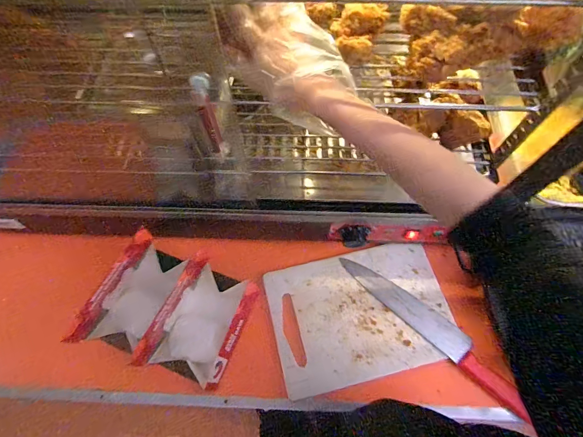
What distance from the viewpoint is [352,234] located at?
0.562m

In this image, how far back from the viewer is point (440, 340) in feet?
1.791

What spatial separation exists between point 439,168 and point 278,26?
225 millimetres

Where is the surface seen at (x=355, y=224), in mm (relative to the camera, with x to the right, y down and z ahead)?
(106, 11, 552)

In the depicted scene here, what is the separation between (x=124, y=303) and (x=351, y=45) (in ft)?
1.655

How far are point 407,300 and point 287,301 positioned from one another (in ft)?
0.677

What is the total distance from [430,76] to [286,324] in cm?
42.0

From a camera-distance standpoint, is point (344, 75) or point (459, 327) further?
point (459, 327)

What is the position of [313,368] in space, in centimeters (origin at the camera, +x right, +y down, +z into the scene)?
(3.6, 24.1, 53.5)

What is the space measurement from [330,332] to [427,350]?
6.24 inches

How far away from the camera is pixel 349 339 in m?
0.552

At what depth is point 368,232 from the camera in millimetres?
563

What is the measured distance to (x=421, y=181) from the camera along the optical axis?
0.319 m

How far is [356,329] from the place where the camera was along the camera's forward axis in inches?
21.99

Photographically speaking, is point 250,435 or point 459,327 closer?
point 250,435

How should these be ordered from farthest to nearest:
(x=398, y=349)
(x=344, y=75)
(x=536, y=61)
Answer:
(x=398, y=349) > (x=536, y=61) > (x=344, y=75)

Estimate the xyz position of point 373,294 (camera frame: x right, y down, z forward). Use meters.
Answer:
(0.144, 0.133, 0.586)

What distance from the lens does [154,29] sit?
0.456 meters

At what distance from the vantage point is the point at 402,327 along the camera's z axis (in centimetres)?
55.9

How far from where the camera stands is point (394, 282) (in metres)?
0.597

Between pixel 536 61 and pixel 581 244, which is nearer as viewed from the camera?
pixel 536 61

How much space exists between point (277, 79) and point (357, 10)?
138 mm

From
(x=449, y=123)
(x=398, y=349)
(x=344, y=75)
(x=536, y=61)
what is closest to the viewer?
(x=344, y=75)
